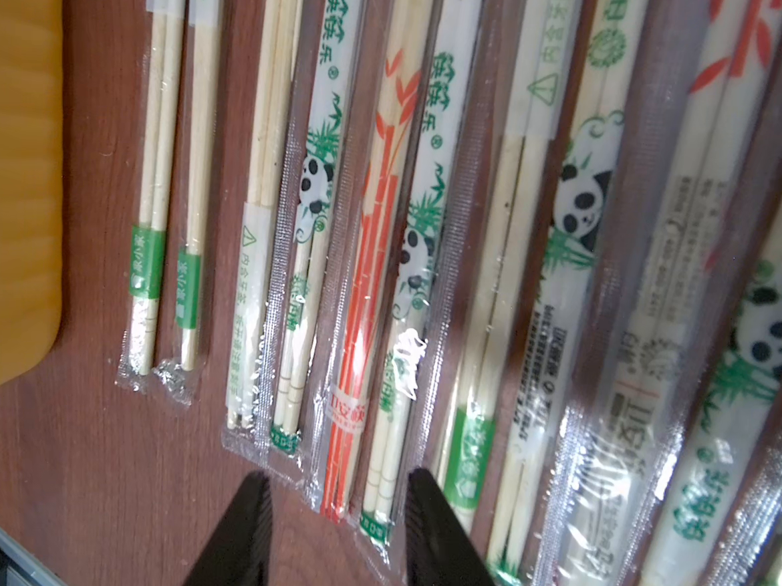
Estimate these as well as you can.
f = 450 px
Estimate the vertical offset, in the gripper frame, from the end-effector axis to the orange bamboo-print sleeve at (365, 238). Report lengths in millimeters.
The gripper should go 31 mm up.

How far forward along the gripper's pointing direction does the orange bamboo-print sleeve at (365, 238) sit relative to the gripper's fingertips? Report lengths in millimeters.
57 mm.

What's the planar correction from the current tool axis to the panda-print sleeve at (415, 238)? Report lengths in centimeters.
The gripper should go 1.8 cm to the right and 3.3 cm up.

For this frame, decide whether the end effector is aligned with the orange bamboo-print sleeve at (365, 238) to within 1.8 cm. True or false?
false

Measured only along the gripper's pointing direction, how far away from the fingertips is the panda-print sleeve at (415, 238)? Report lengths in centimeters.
The panda-print sleeve at (415, 238): 5.2 cm.

